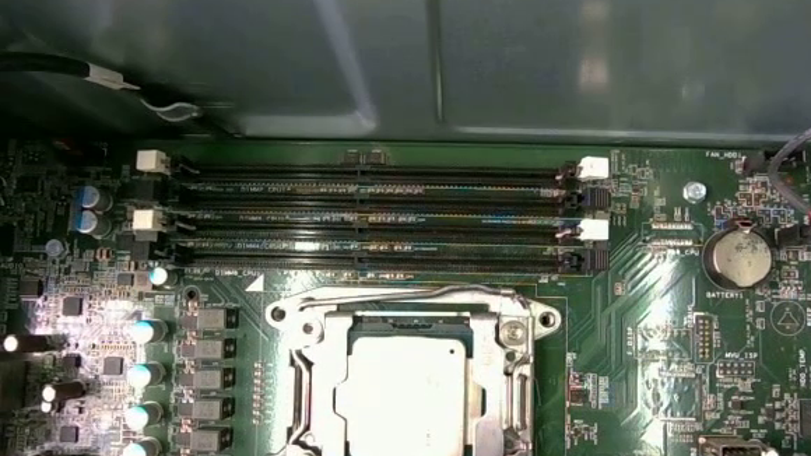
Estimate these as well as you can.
[request] A scan reads the image's pixels row by row starting from the top. Which does it reach first, the round silver coin battery seen at (736, 256) or the flat silver-grey cpu?
[reply] the round silver coin battery
[request] After rotating the photo 90 degrees counterclockwise, is the round silver coin battery seen at (736, 256) lower or higher than the flat silver-grey cpu?
[reply] higher
[request] Someone meant to say 'the right one' of the flat silver-grey cpu and the round silver coin battery seen at (736, 256), as the camera sees them, but said 'the left one' by mistake. Which did they intend, the flat silver-grey cpu or the round silver coin battery seen at (736, 256)?
[reply] the round silver coin battery
[request] Scanning this photo from top to bottom, which do you reach first, the round silver coin battery seen at (736, 256) or the flat silver-grey cpu?
[reply] the round silver coin battery
